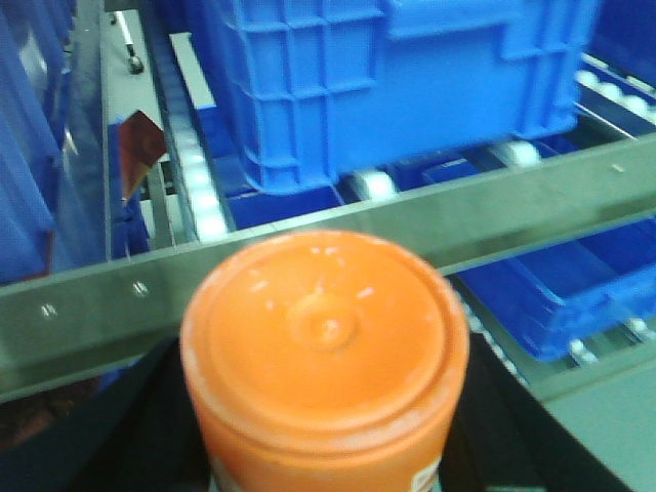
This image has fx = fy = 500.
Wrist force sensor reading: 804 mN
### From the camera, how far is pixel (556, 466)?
7.1 centimetres

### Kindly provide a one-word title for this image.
Workstation

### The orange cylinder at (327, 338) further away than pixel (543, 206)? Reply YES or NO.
NO

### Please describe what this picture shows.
A rounded orange object is seen close up in front of a metal frame with rollers, on which blue plastic bins are resting.

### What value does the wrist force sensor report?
The wrist force sensor reports 804 mN.

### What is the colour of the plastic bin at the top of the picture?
The plastic bin is blue.

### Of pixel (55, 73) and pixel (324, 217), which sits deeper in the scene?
pixel (55, 73)

